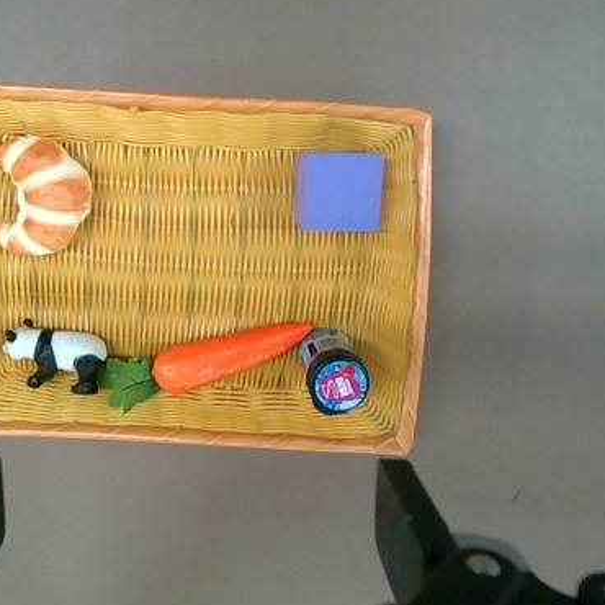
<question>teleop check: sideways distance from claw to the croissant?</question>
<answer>Probably 5.1 inches to the left.</answer>
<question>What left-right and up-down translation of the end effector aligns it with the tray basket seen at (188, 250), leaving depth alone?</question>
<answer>Jog 1.0 inches to the left and 1.3 inches up.</answer>
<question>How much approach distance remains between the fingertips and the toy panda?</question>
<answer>Something like 14.9 inches.</answer>
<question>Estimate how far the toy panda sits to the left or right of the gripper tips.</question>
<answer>5.4 inches to the left.</answer>
